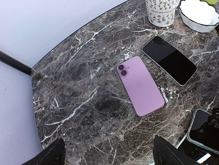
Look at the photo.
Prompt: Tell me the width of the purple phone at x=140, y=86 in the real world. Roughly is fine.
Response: 0.07 meters.

